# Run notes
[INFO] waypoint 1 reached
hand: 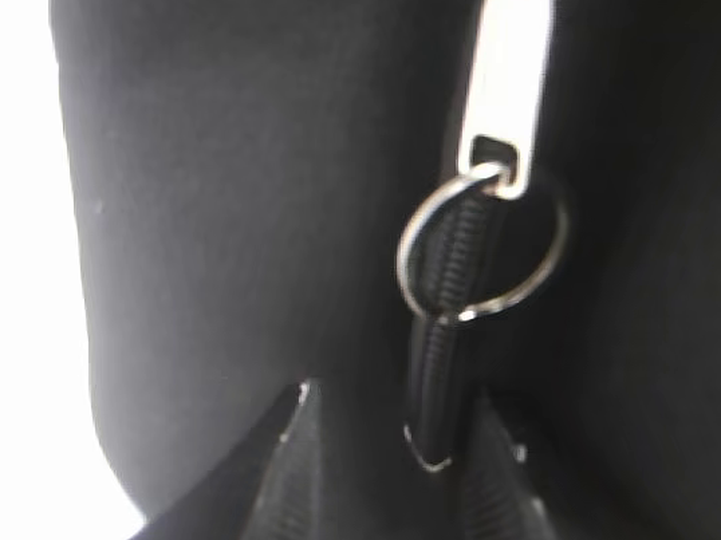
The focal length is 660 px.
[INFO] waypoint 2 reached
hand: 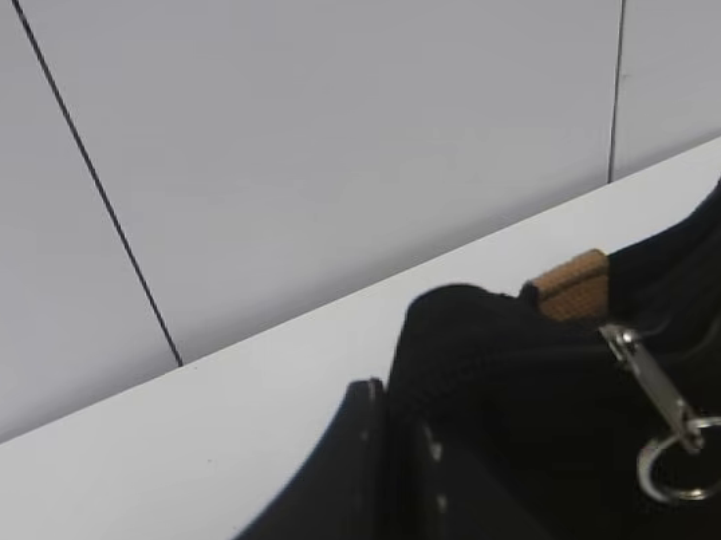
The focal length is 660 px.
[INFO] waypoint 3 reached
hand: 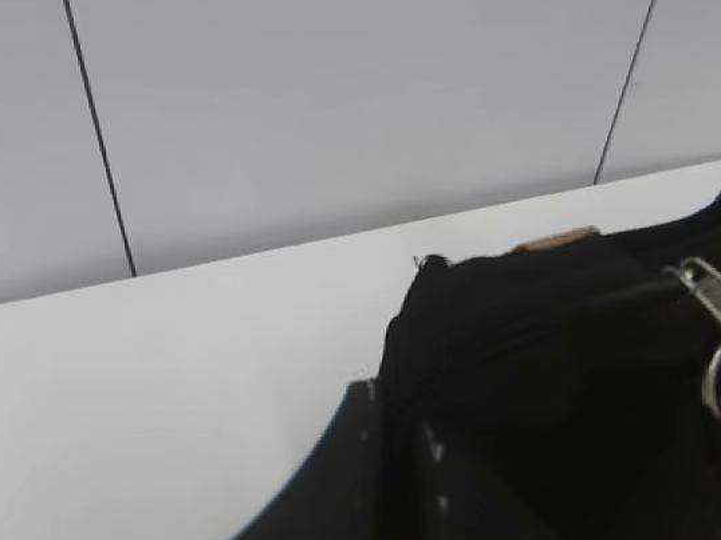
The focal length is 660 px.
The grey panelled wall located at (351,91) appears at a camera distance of 43.4cm.
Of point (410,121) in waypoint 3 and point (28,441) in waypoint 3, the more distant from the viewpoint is point (410,121) in waypoint 3.
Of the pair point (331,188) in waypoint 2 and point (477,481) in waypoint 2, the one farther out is point (331,188) in waypoint 2.
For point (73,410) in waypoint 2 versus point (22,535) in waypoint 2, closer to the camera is point (22,535) in waypoint 2.
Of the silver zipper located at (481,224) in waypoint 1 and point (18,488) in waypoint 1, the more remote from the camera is point (18,488) in waypoint 1.
